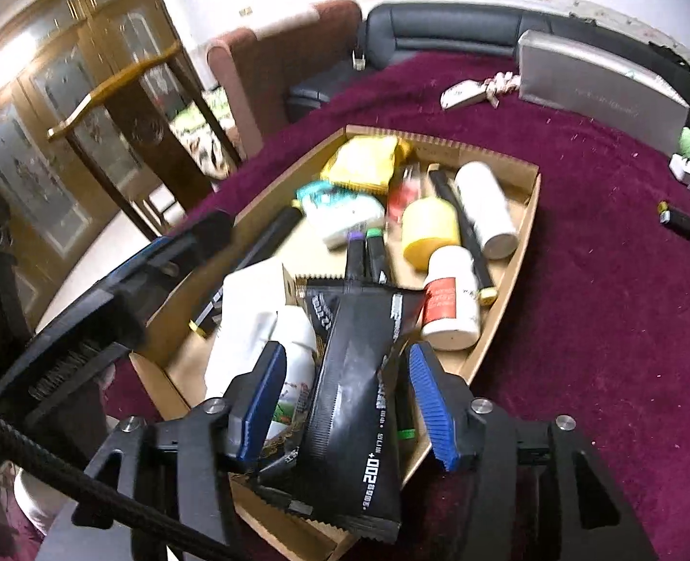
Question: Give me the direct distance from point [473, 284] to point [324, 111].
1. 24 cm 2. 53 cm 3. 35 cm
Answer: 3. 35 cm

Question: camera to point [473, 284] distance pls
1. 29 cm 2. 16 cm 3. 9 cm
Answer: 2. 16 cm

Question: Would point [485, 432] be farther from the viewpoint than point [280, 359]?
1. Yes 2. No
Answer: 2. No

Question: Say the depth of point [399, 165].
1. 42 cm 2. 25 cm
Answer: 2. 25 cm

